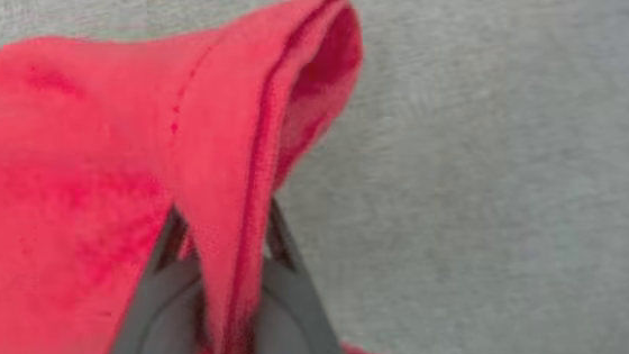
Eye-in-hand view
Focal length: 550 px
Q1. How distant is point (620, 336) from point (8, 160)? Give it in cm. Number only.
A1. 20.5

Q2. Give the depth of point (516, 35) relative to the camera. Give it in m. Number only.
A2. 0.187

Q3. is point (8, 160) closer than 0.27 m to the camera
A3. Yep

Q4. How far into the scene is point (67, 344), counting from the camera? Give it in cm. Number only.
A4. 18.1

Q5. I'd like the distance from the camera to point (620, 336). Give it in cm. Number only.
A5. 17.9

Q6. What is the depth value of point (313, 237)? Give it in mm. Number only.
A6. 185

